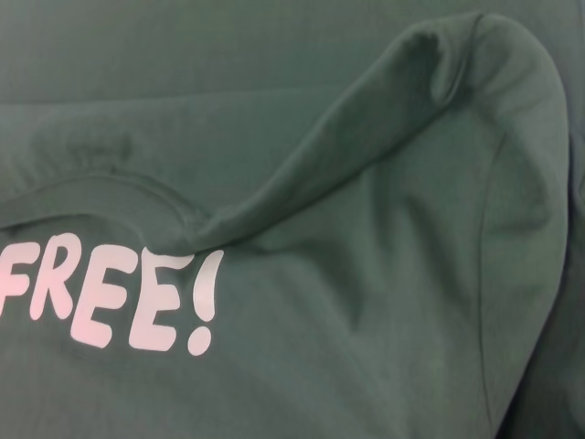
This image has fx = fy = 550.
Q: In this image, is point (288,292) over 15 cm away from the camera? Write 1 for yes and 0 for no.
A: 1
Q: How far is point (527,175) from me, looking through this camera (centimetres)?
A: approx. 21.1 cm
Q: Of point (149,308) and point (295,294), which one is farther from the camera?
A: point (149,308)
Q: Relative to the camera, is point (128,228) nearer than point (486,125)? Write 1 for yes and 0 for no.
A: 0
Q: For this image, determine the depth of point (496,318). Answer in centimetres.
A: approx. 20.3 cm
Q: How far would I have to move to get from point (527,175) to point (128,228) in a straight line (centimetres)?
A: approx. 20.5 cm
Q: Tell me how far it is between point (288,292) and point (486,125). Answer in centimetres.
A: approx. 10.9 cm
